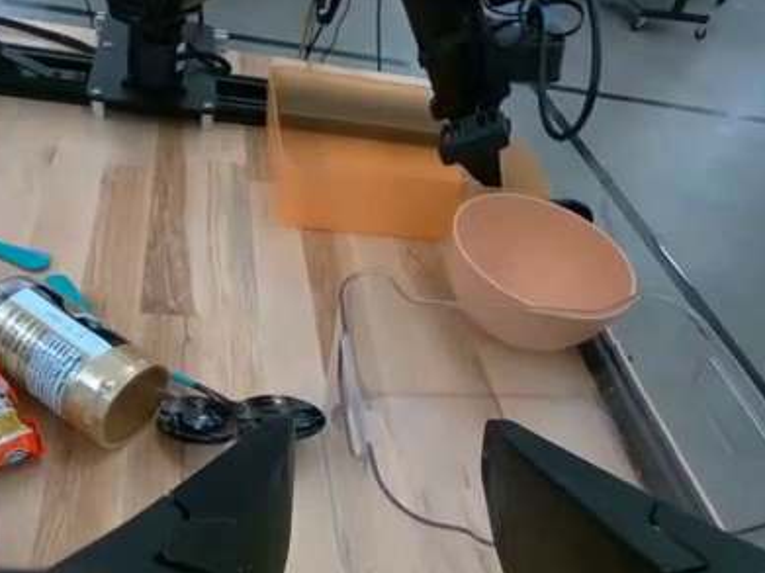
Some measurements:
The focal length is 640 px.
What's the distance from my viewpoint to the can in millimeters? Format: JSON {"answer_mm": 357}
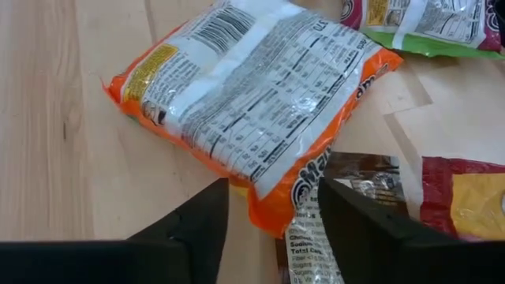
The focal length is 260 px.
What's the distance from my viewpoint to the orange-edged packet near (246,87) in millimeters? Format: JSON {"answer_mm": 122}
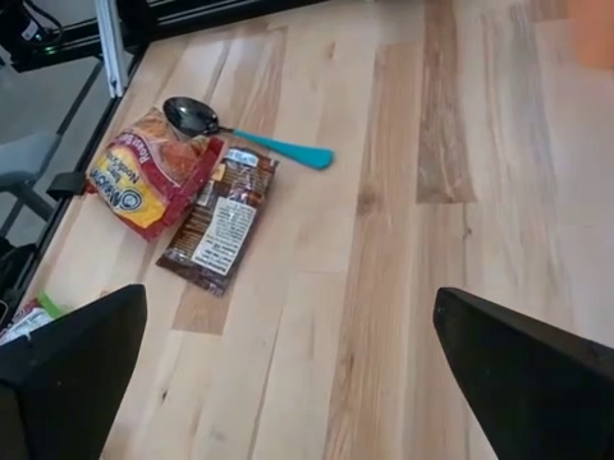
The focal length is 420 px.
What's the distance from my viewpoint to the dark spoon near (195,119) in millimeters? Format: JSON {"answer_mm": 419}
